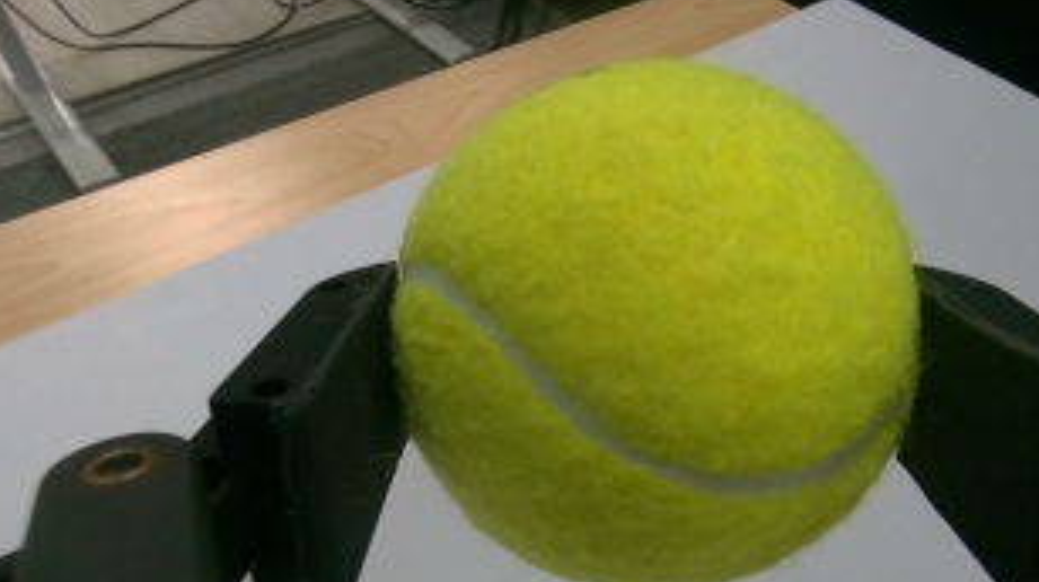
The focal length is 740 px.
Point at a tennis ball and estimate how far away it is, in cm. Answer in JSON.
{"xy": [654, 302], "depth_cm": 7.9}
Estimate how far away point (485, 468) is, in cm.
9.2
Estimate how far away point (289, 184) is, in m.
0.377
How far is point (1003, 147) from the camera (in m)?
0.421
